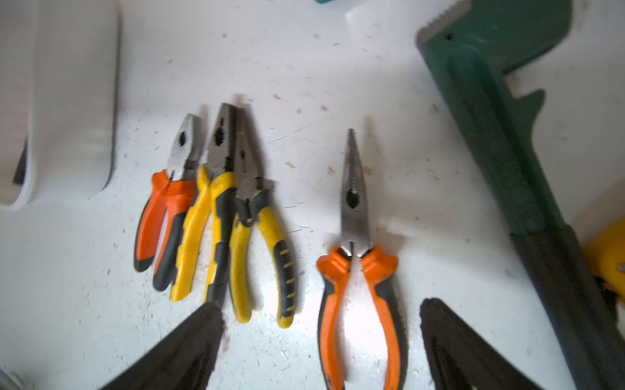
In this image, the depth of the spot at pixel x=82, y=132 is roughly 8.8 in.
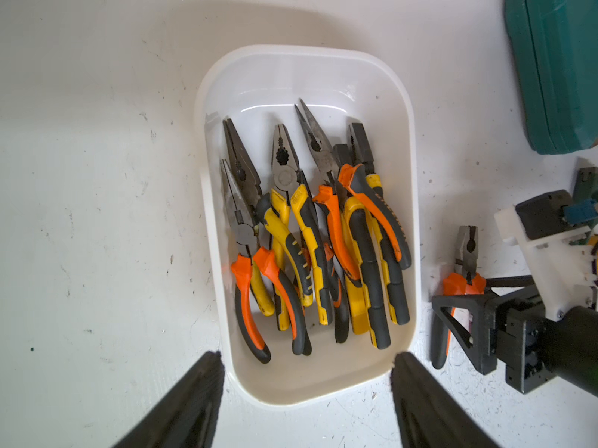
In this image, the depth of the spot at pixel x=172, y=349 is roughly 9.1 in.
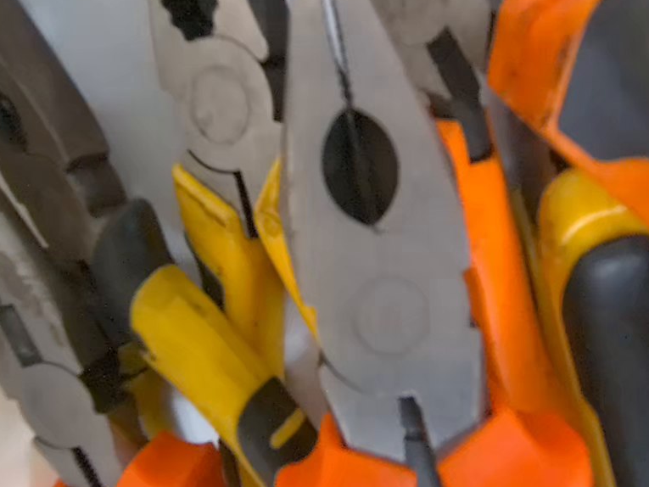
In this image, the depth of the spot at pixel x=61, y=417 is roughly 4.0 in.
